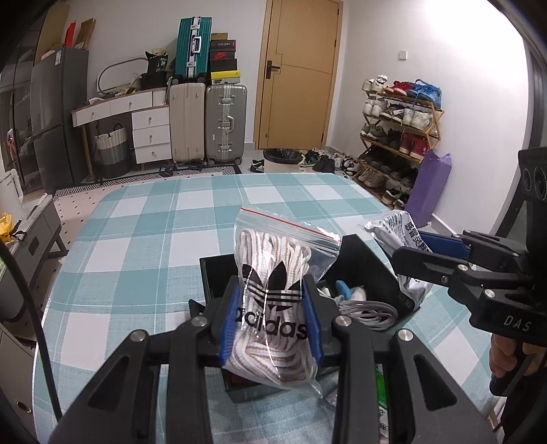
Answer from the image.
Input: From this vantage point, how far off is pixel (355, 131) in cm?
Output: 202.5 centimeters.
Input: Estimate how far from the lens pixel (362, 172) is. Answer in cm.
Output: 178.1 centimeters.
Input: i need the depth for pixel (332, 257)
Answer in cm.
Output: 14.4 centimeters.
